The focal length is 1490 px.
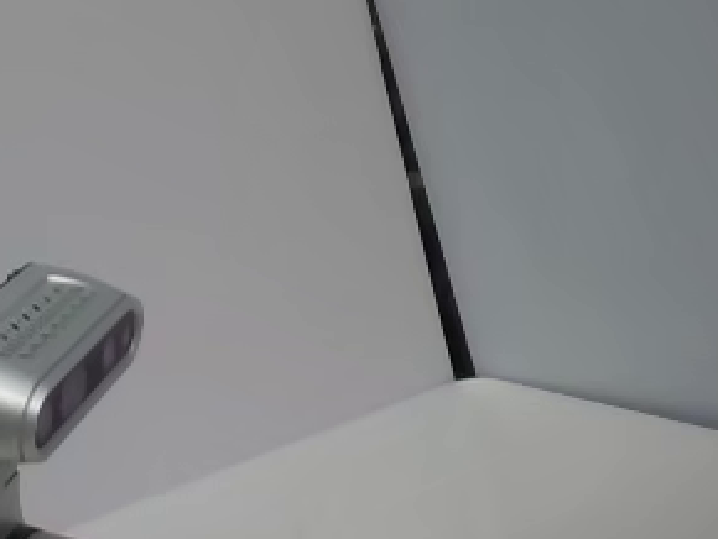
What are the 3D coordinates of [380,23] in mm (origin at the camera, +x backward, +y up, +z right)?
(-968, 159, 14)

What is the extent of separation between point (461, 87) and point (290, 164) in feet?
0.386

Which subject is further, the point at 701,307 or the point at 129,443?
the point at 129,443

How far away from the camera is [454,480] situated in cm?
81.5

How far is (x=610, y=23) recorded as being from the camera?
77.9 centimetres

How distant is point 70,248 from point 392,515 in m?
0.254

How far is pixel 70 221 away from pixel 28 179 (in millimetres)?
36

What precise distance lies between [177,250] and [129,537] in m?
0.178

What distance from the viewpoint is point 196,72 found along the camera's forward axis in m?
0.911

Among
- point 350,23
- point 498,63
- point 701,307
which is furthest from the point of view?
point 350,23

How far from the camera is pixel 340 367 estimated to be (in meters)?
0.969

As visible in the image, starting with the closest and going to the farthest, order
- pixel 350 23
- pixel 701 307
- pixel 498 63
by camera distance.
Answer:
pixel 701 307 → pixel 498 63 → pixel 350 23

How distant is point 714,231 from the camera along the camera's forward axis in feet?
2.507

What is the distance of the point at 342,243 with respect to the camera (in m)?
0.965

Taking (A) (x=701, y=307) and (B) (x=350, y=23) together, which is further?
(B) (x=350, y=23)

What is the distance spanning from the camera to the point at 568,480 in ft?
2.548

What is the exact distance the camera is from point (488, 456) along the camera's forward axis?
2.766 feet

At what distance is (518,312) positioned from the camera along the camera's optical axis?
0.945 metres

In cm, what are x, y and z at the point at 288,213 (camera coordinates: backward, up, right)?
(-94.7, 3.5, -4.4)

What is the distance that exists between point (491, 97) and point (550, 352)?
6.29 inches

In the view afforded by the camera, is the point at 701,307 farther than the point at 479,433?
No

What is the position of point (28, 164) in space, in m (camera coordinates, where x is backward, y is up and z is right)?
(-0.867, 0.062, -0.194)

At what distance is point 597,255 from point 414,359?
7.21 inches
